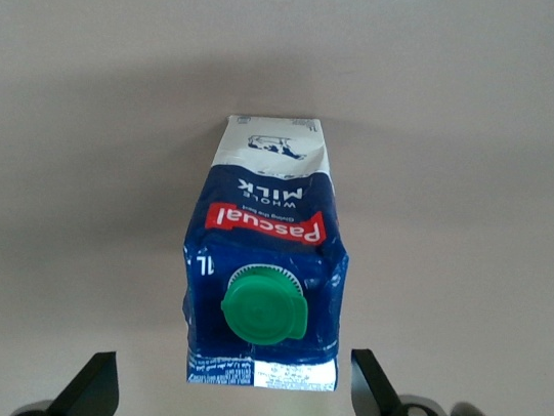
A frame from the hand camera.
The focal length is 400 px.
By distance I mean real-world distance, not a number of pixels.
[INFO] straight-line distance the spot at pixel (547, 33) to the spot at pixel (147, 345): 47.1 cm
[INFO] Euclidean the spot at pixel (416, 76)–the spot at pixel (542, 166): 14.3 cm
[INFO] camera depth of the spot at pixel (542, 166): 35.3 cm
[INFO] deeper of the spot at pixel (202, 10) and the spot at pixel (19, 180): The spot at pixel (19, 180)
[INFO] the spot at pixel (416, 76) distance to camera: 31.8 cm
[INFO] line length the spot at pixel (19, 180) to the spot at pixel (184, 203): 15.1 cm
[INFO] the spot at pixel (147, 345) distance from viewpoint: 43.9 cm
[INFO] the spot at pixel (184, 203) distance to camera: 36.3 cm
